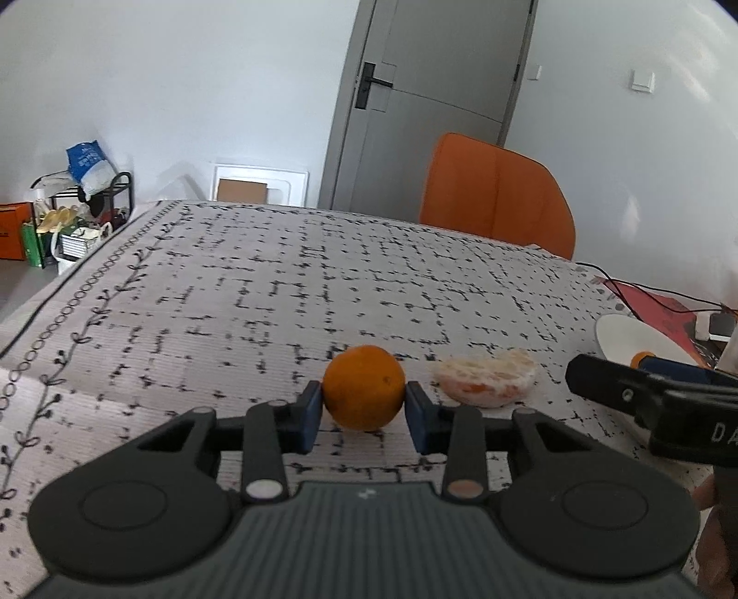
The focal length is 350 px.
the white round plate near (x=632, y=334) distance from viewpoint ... 282 millimetres
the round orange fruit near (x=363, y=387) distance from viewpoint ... 138 millimetres
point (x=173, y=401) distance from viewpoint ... 155 millimetres
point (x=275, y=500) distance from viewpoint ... 57 millimetres
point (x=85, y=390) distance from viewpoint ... 139 millimetres
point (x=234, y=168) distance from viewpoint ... 1436 millimetres
